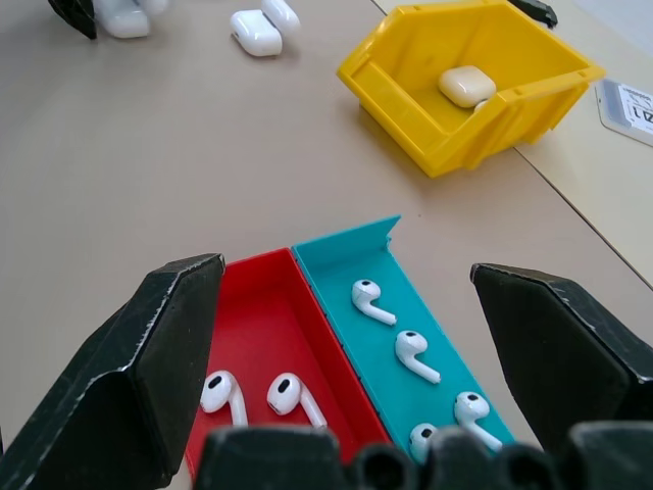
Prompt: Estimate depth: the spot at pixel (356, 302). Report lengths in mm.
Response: The camera is 217 mm from the spot at pixel (356, 302).

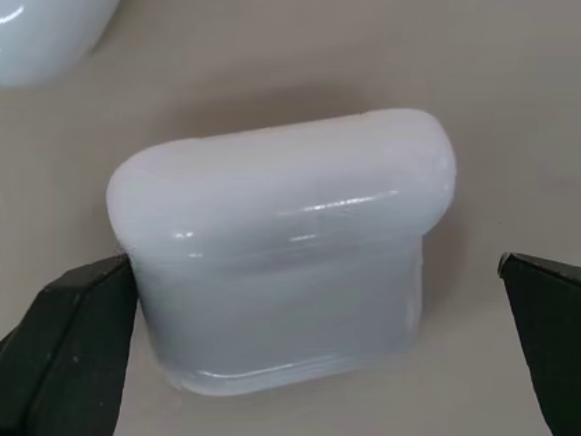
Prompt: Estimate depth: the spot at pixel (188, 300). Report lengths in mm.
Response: The camera is 86 mm from the spot at pixel (188, 300).

